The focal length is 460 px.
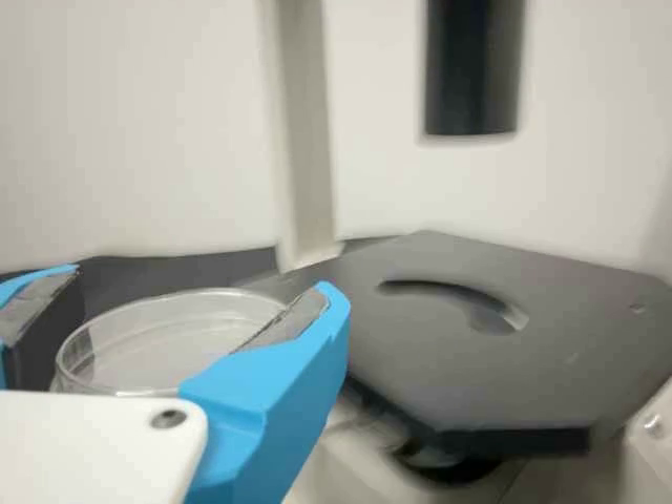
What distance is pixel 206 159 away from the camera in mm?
784

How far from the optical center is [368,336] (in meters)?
0.18

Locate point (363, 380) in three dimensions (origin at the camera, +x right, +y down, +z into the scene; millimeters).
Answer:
(11, 45, 159)

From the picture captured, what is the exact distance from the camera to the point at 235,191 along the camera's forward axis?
810 mm

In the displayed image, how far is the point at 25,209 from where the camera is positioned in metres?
0.80

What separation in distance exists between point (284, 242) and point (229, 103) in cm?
52.5

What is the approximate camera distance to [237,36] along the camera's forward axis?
71.3cm

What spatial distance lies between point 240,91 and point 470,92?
628 mm

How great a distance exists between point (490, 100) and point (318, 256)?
0.495 feet

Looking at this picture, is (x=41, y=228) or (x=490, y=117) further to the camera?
(x=41, y=228)

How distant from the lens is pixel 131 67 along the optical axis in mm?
723

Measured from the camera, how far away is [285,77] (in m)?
0.27

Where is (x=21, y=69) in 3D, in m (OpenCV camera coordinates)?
(-0.481, -0.284, 0.716)

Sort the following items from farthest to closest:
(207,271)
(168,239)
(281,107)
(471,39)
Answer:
(168,239) → (207,271) → (281,107) → (471,39)

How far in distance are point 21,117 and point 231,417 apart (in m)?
0.86

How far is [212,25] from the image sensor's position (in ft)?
2.32

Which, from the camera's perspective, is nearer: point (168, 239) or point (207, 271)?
point (207, 271)
